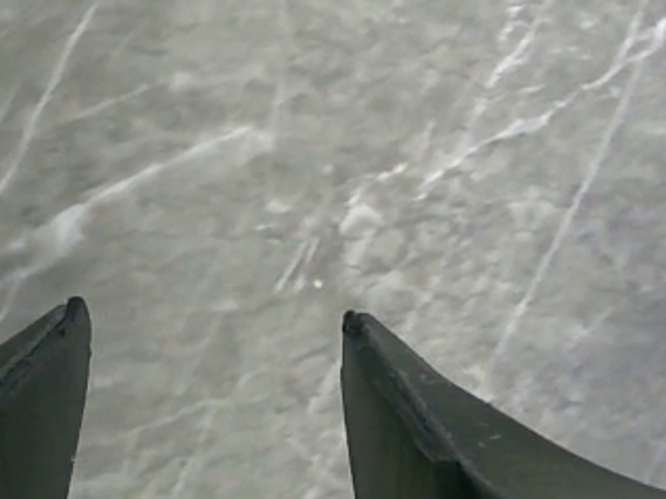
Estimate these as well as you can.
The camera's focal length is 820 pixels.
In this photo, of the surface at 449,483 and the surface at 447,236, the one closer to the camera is the surface at 449,483.
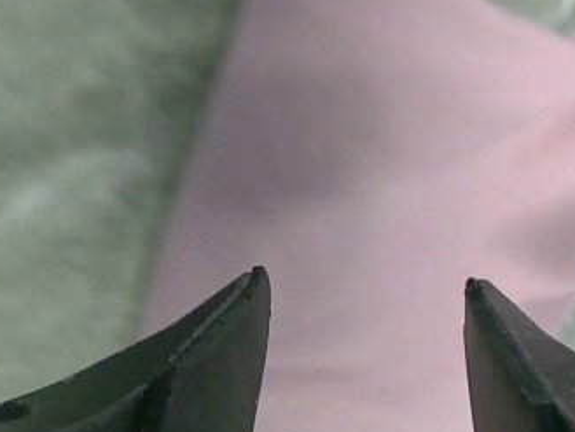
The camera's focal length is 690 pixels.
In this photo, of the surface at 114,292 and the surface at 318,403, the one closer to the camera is the surface at 114,292.
